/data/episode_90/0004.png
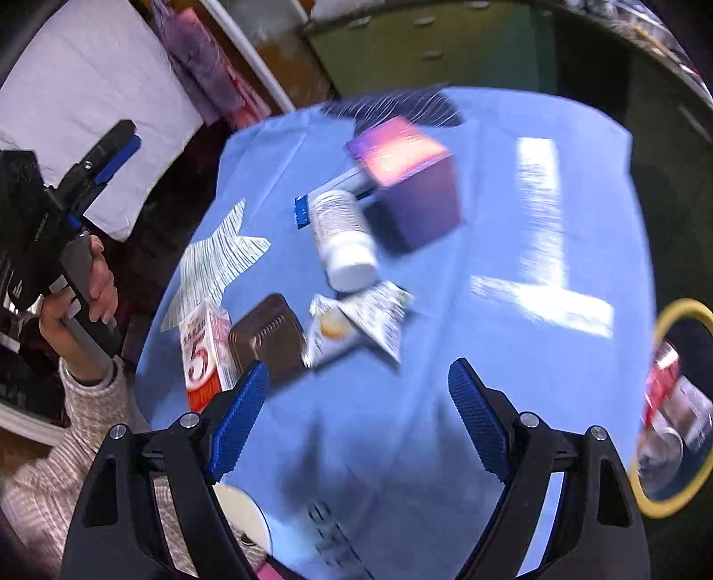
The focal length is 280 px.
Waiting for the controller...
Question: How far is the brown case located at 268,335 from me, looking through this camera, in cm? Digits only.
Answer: 21.1

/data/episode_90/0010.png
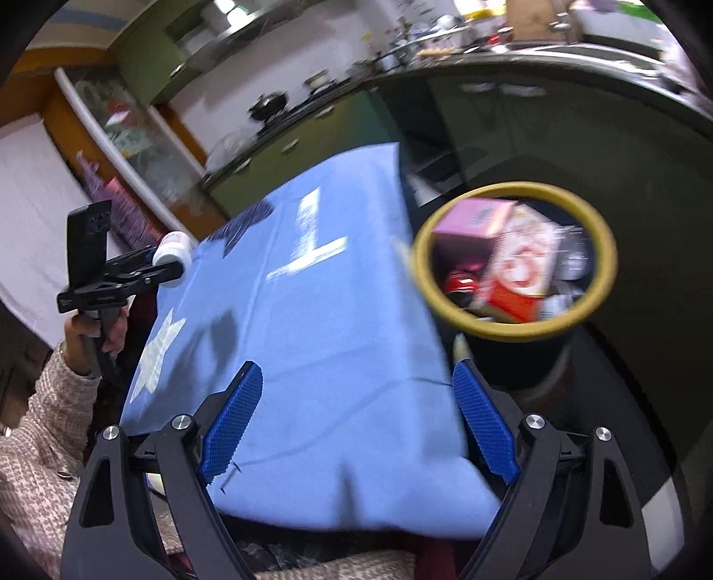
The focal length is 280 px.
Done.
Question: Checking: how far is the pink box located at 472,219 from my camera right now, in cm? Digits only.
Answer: 28.3

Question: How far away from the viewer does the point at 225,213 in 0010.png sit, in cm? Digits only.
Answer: 177.1

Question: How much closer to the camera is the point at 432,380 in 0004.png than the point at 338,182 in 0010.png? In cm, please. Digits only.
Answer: 25.7

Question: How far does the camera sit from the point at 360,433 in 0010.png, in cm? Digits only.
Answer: 16.6

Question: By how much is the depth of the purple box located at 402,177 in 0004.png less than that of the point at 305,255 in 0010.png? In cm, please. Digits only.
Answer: 18.7

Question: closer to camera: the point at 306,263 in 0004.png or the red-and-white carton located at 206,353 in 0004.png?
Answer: red-and-white carton located at 206,353 in 0004.png

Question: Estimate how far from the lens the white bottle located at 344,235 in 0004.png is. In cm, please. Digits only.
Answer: 20.0

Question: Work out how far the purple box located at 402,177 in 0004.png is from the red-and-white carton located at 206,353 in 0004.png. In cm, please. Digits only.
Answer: 21.8

